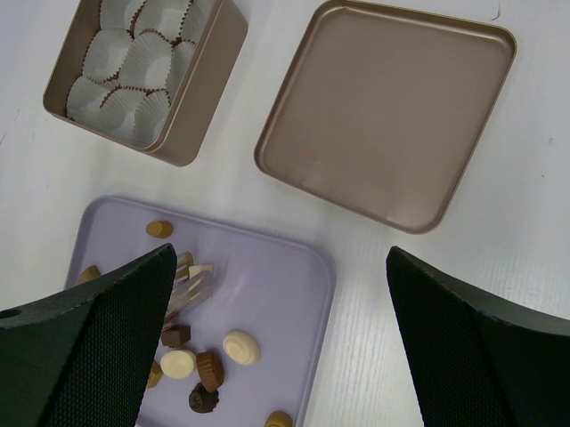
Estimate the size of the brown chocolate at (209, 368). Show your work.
True size ≈ 3.4 cm
Edge pixels: (204, 352), (216, 389)
Apparent size = √((216 − 204)² + (389 − 352)²) = 39 px
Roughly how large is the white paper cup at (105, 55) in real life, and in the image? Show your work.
True size ≈ 6.6 cm
Edge pixels: (94, 80), (117, 29)
Apparent size = √((117 − 94)² + (80 − 29)²) = 56 px
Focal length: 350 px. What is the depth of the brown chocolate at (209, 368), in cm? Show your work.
Depth = focal length × true size / apparent size = 350 × 3.4 / 39 = 30.5 cm
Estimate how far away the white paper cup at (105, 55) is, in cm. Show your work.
Depth = focal length × true size / apparent size = 350 × 6.6 / 56 = 41.2 cm
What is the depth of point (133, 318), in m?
0.109
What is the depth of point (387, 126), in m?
0.317
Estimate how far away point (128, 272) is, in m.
0.110
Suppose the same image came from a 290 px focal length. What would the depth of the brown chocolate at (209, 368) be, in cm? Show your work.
Depth = focal length × true size / apparent size = 290 × 3.4 / 39 = 25.3 cm
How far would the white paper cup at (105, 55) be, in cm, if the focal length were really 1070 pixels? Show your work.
Depth = focal length × true size / apparent size = 1070 × 6.6 / 56 = 126.1 cm
